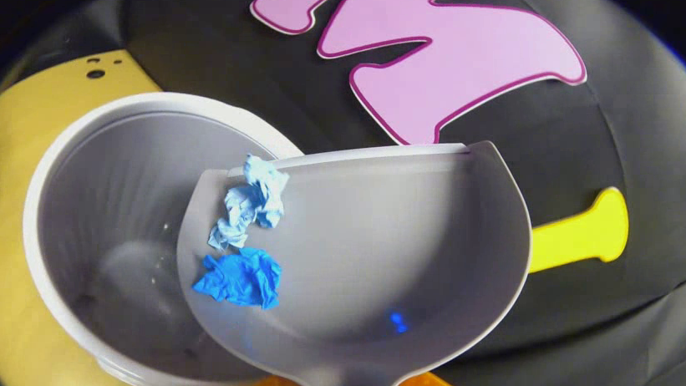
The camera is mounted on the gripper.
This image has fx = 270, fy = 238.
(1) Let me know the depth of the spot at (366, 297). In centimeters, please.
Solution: 13.4cm
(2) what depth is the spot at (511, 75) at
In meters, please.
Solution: 0.209m
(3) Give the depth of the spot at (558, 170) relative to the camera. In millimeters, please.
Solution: 232mm
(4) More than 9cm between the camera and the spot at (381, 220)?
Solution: yes
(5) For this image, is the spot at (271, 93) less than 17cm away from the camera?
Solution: no
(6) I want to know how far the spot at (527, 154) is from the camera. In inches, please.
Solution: 9.4in
